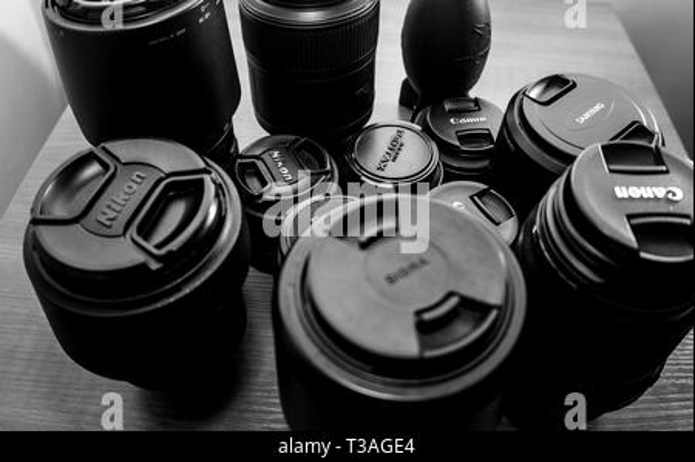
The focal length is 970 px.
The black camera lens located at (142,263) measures 8 cm across.
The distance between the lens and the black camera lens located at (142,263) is 32 cm.
